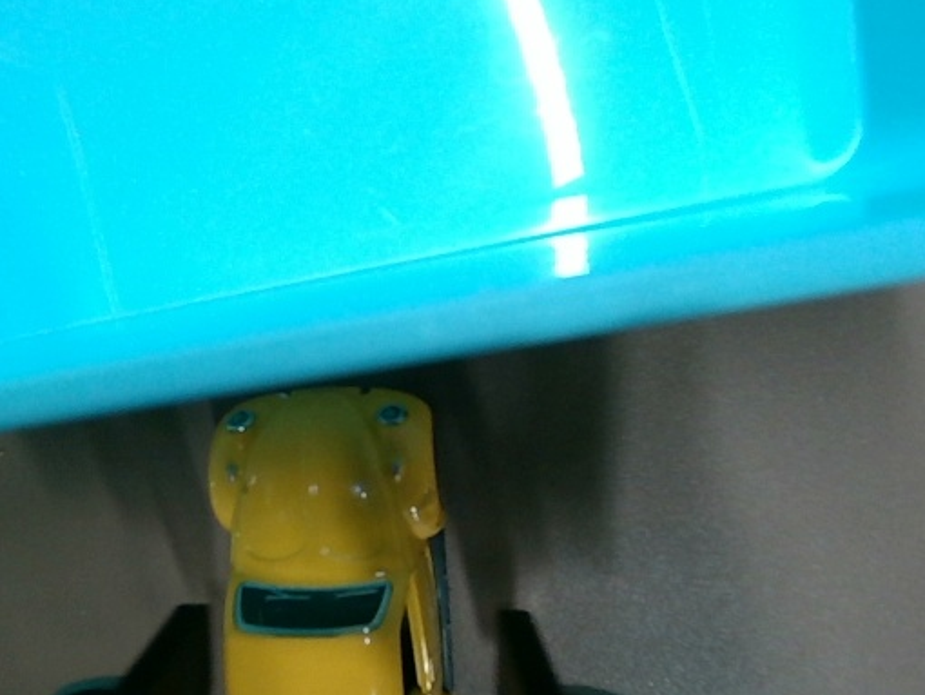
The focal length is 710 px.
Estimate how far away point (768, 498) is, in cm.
14.7
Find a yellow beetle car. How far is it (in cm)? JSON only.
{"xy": [338, 655], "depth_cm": 12.8}
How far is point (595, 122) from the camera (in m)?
0.138
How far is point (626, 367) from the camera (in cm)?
14.6
